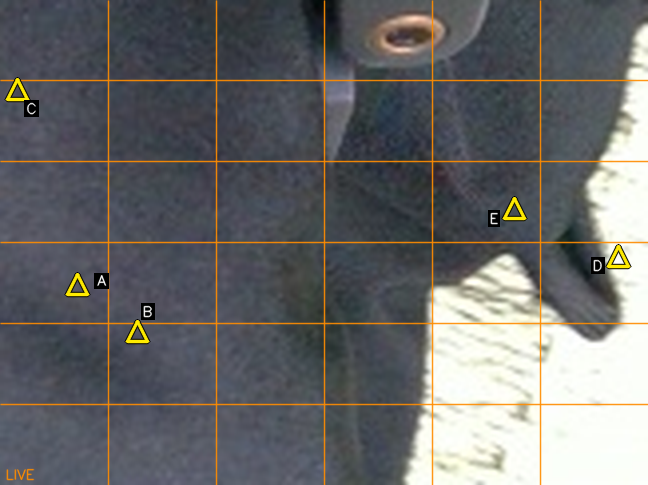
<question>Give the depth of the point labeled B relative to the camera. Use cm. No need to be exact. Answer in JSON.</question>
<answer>{"value_cm": 7}</answer>
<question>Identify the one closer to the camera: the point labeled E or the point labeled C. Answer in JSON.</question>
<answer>{"value": "point labeled C"}</answer>
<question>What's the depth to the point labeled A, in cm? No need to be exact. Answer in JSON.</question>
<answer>{"value_cm": 7}</answer>
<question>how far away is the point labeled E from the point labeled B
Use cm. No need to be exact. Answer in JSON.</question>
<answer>{"value_cm": 9}</answer>
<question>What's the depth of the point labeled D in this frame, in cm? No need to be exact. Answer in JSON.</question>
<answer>{"value_cm": 16}</answer>
